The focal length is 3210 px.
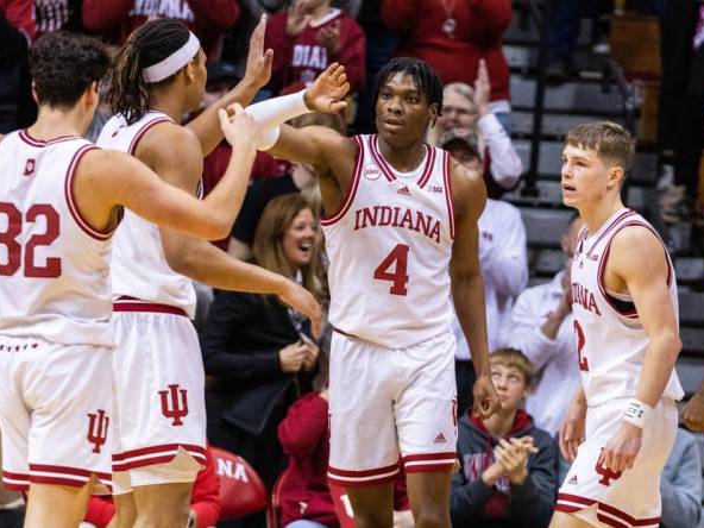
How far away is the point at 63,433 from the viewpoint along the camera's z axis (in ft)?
39.6

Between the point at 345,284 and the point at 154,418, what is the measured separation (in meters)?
1.93

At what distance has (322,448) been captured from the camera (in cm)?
1787

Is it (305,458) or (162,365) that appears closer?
(162,365)

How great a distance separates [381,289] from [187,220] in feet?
9.68

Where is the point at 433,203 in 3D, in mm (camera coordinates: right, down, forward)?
(373, -275, 14727)

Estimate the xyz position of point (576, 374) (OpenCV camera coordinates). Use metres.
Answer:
(1.41, 0.69, 20.22)

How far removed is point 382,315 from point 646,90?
11413 mm

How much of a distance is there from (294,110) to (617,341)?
1763mm

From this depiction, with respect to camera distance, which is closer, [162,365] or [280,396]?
[162,365]

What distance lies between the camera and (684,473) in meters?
18.6

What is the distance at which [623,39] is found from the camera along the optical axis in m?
26.9

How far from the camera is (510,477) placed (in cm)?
1756

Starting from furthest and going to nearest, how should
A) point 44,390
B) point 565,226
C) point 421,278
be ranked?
point 565,226 > point 421,278 > point 44,390

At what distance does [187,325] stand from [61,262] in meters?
1.41

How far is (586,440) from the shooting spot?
533 inches

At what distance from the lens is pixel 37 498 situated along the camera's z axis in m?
12.1

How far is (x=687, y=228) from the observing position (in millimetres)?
24062

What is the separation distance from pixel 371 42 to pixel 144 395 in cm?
1120

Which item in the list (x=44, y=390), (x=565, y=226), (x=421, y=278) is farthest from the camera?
(x=565, y=226)

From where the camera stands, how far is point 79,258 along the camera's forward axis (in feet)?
39.6

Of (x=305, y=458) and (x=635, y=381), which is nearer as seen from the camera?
(x=635, y=381)

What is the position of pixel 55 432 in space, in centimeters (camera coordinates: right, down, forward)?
(-111, 63, 1207)
